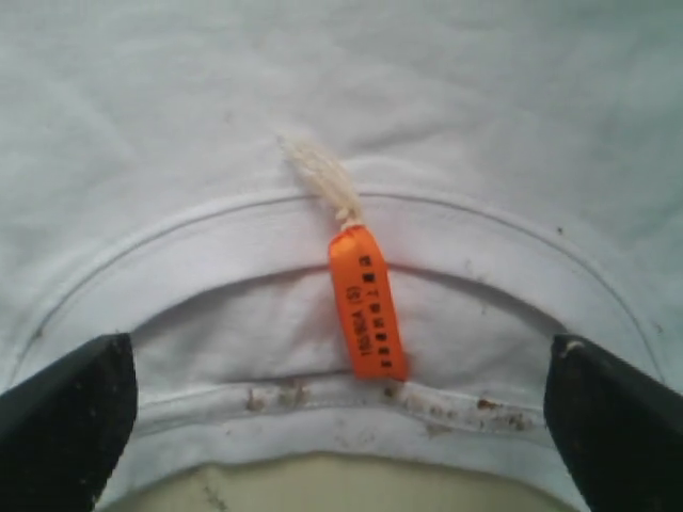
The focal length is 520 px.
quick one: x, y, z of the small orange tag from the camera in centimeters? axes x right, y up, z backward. (0.7, -1.9, -12.8)
